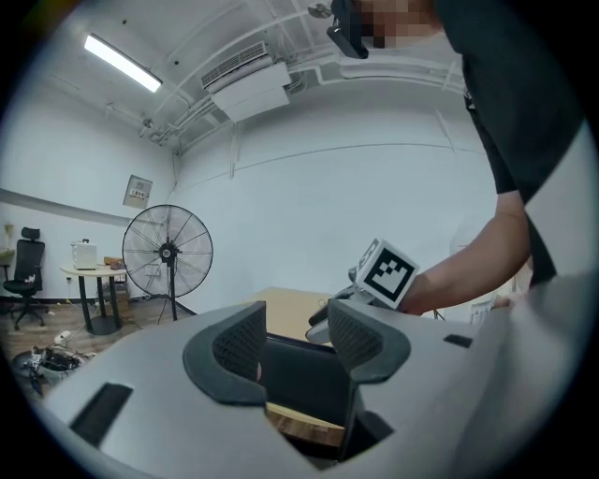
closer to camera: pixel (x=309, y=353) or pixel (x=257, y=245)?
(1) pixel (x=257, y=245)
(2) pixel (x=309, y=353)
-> 2
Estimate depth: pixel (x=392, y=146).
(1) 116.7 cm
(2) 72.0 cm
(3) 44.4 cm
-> 1
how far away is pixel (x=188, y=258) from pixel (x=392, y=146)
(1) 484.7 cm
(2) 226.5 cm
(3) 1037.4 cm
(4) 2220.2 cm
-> 2
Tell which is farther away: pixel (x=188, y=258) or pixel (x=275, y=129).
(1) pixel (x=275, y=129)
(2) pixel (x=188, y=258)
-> 1
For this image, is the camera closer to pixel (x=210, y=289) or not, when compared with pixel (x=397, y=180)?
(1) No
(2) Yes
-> 1
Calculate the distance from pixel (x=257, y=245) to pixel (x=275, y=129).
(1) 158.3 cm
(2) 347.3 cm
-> 1
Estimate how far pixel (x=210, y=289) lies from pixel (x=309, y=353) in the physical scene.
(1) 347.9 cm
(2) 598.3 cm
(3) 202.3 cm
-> 3
